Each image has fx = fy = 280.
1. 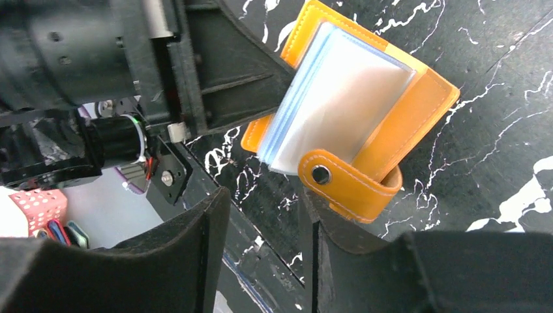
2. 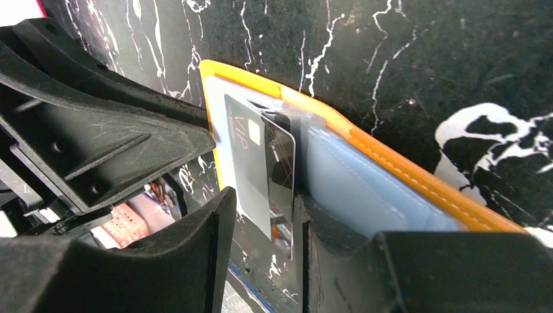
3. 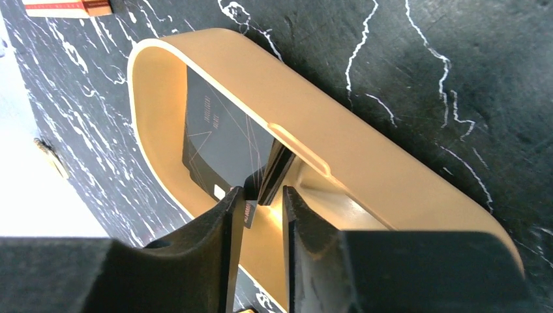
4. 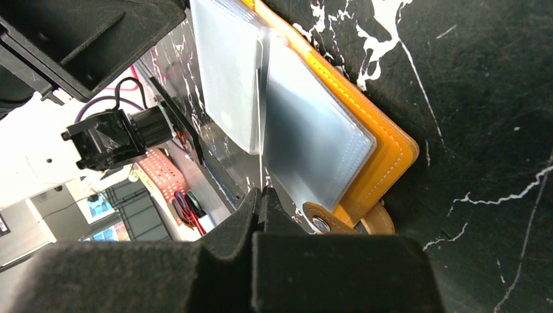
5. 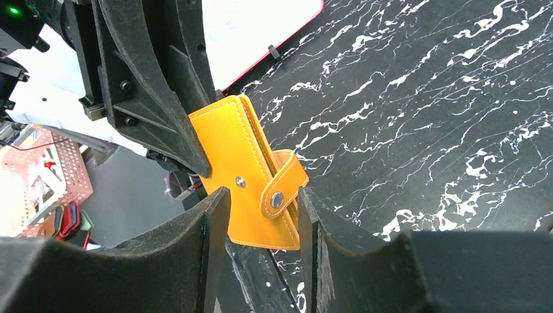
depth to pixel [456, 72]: 44.7 centimeters
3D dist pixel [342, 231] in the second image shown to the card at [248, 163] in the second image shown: 7.8 centimeters
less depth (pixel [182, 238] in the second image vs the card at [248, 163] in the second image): pixel [182, 238] in the second image
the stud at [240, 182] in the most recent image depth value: 18.2 centimeters
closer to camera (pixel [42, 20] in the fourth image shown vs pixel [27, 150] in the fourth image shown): pixel [42, 20] in the fourth image shown
